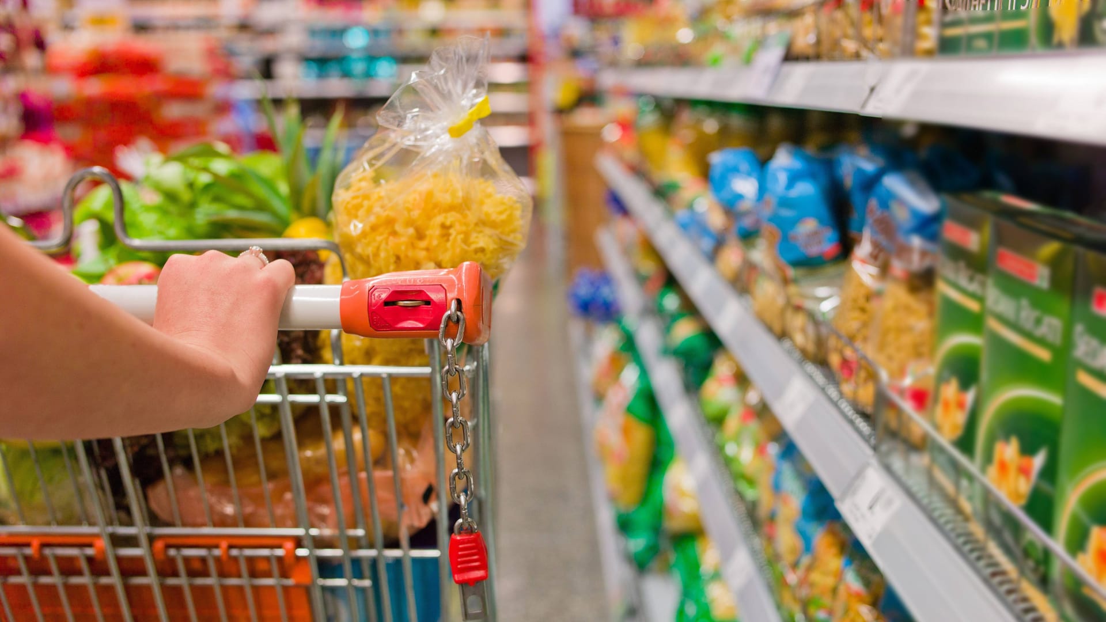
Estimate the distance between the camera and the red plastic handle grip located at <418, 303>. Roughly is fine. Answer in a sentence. In this image, the depth of the red plastic handle grip located at <418, 303> is roughly 855 millimetres.
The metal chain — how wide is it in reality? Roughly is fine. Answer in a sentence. Edge to edge, the metal chain spans 16 millimetres.
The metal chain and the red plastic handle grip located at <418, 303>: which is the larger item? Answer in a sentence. By real-world size, the winner out of the metal chain and the red plastic handle grip located at <418, 303> is the metal chain.
